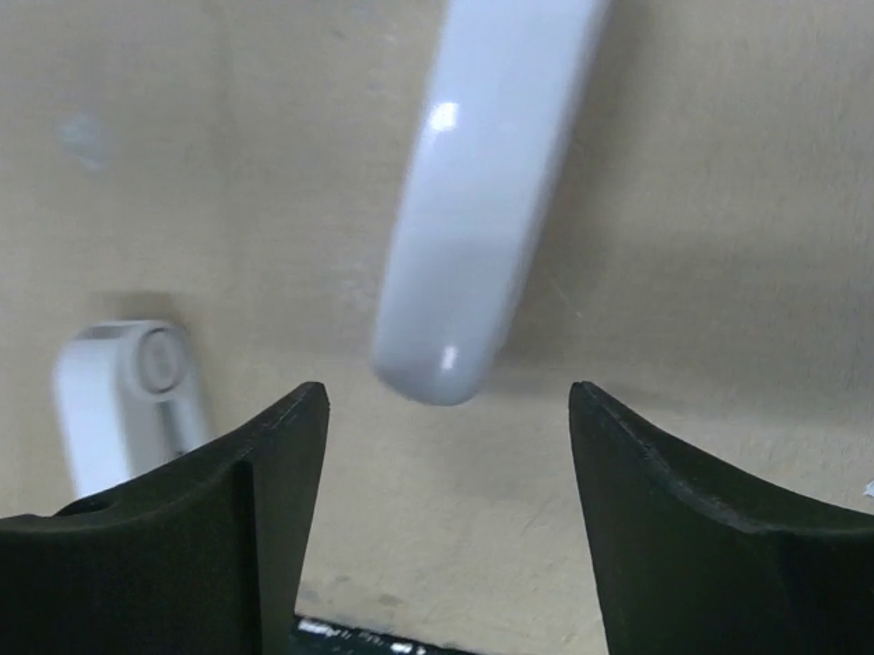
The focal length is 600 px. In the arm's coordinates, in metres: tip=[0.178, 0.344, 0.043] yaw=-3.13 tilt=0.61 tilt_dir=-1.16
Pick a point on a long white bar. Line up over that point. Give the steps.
Long white bar: at (484, 174)
Where the gripper would land: (447, 395)
Offset right in the image: about 0.011 m
Offset up in the image: about 0.054 m
Image right, in the arm's axes = (cos(yaw), sin(yaw)) = (cos(-3.13), sin(-3.13)) = (-1.000, -0.012)
Image up, in the arm's axes = (-sin(yaw), cos(yaw)) = (0.012, -1.000)
Move = offset right * image right + offset up * image up = 0.011 * (-1.000, -0.012) + 0.054 * (0.012, -1.000) = (-0.010, -0.054) m
Target = tip + move = (0.178, 0.344) + (-0.010, -0.054) = (0.168, 0.290) m
Length of the move = sqrt((-0.010)^2 + (-0.054)^2) = 0.055 m
Already lined up (within 0.02 m)? 0.055 >= 0.02, so no
